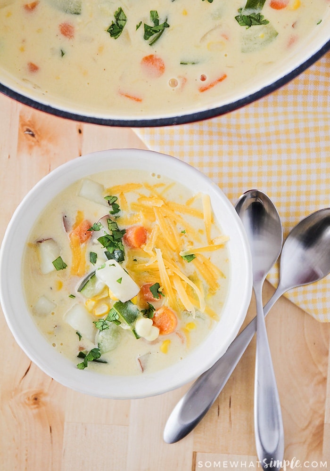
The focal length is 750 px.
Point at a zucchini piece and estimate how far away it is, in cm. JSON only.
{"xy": [258, 37], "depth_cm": 44.4}
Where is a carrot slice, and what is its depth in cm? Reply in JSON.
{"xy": [165, 320], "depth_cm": 46.2}
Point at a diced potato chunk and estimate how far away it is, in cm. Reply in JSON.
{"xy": [81, 321], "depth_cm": 46.0}
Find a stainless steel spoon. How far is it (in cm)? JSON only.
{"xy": [261, 265], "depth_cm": 49.3}
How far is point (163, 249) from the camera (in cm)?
46.3
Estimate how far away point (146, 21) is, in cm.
43.9
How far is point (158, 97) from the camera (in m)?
0.451
